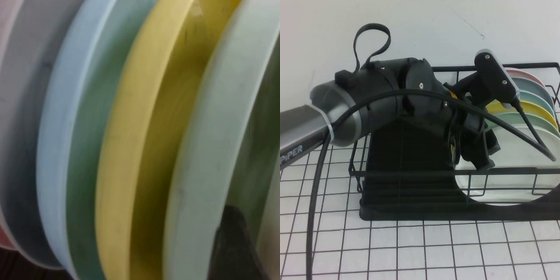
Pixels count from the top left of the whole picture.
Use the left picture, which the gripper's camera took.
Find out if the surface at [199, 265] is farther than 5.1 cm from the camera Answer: yes
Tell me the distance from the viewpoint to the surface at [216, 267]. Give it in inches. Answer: 3.0 in
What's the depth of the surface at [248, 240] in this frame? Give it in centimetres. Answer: 8.8 cm
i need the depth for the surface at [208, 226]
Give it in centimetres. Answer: 9.4 cm
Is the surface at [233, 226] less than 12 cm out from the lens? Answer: yes
